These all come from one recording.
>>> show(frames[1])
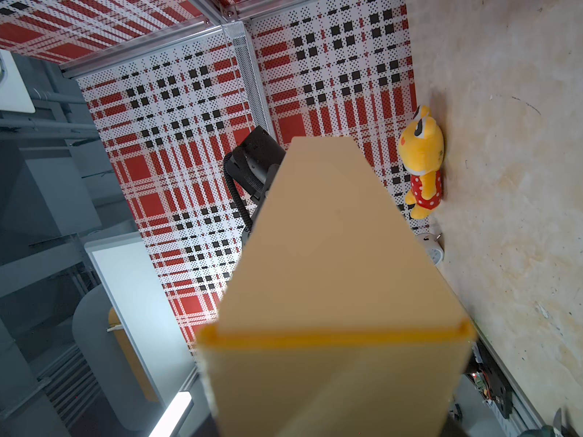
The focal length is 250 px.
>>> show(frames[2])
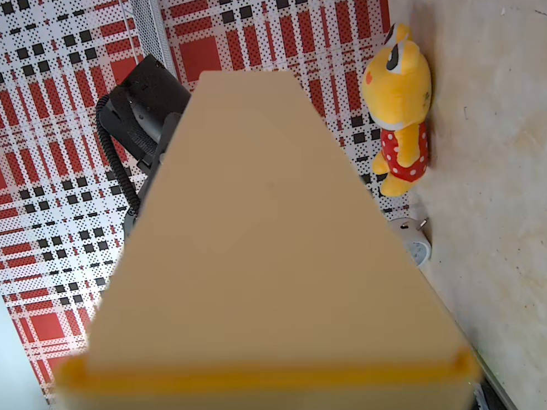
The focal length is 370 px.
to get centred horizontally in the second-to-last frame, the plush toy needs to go left.
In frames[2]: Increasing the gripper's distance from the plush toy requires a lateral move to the left.
